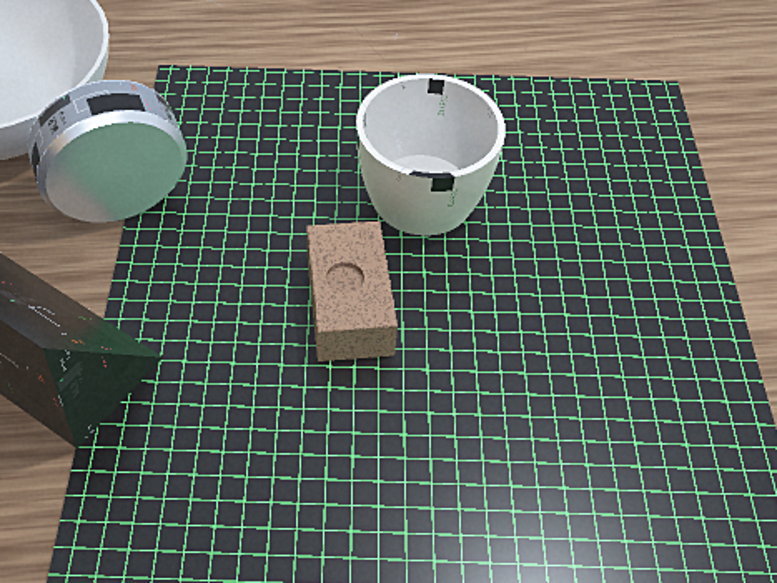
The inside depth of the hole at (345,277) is 0.4 centimeters.
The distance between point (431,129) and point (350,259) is 11.6 centimeters.
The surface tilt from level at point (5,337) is 90°.
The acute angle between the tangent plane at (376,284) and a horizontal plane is 0°.
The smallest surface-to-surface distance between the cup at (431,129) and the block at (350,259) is 1.3 centimeters.
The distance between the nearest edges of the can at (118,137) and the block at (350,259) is 8.2 centimeters.
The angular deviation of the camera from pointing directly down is 37°.
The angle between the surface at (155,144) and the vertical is 0°.
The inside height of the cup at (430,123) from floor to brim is 5.5 centimeters.
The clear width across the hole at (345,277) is 2.1 centimeters.
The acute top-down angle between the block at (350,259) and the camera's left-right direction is 82°.
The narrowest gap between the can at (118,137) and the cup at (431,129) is 9.7 centimeters.
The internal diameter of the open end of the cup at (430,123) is 7.6 centimeters.
